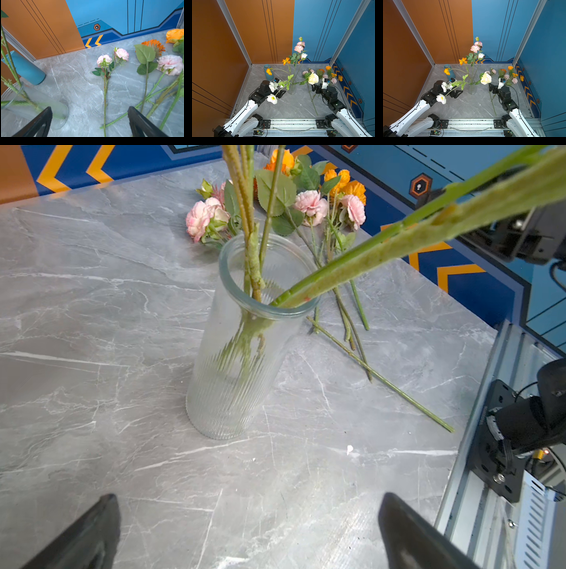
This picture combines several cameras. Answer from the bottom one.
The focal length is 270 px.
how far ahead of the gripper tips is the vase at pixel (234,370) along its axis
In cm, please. 11.3 cm.
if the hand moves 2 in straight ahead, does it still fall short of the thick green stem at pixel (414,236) No.
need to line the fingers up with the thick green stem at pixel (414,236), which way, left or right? Right.
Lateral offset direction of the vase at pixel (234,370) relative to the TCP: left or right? Left.
